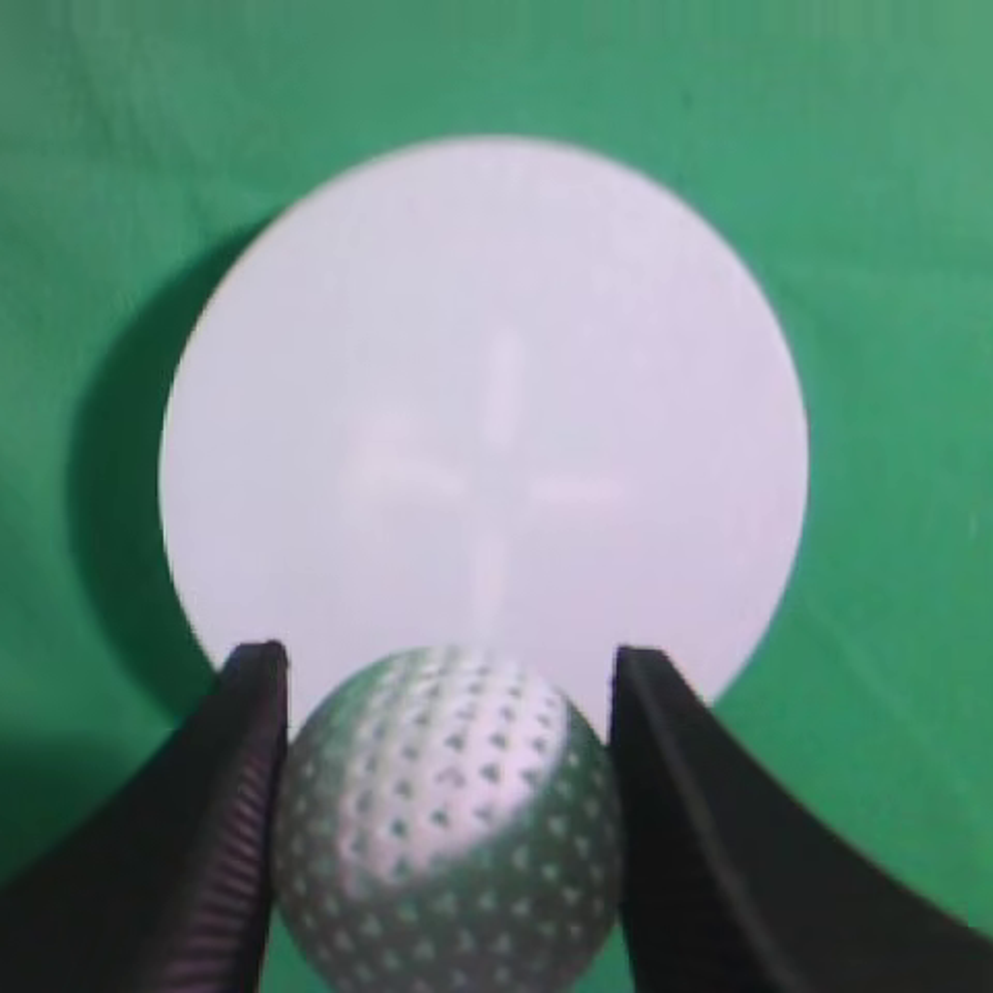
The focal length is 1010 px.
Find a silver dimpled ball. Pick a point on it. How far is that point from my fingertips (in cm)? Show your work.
Where the fingertips would meet: at (457, 730), depth ≈ 12.0 cm
Silver dimpled ball: at (452, 818), depth ≈ 9.6 cm
Ahead = object depth − fingertip depth = 9.6 − 12.0 = -2.4 cm
Right of the fingertips ≈ -0.1 cm
Down from the fingertips ≈ 0.2 cm
Straight-line distance = √(ahead² + right² + down²) = √((-2.4)² + (-0.1)² + 0.2²) = 2.4 cm
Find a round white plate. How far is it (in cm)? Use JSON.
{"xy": [487, 412], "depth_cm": 19.3}
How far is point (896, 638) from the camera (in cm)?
20.0
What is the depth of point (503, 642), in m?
0.197
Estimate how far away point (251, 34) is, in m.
0.198
